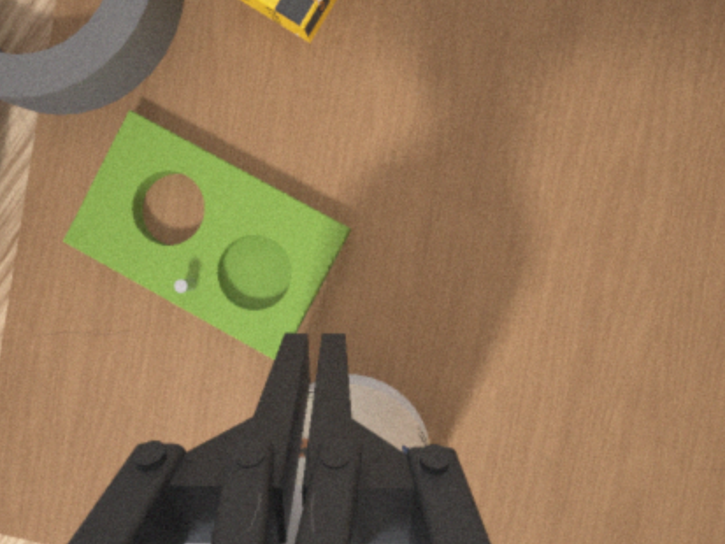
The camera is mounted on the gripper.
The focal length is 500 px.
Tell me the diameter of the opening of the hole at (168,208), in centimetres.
Approx. 3.1 cm.
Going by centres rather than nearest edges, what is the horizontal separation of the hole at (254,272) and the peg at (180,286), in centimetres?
Approx. 2.7 cm.
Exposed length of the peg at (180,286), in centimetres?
Approx. 0.9 cm.
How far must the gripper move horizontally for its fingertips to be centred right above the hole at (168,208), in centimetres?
Approx. 8.7 cm.
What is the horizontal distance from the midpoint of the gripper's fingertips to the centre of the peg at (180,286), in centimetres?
Approx. 6.8 cm.
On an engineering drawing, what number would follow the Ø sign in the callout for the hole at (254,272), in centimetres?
Approx. 3.1 cm.
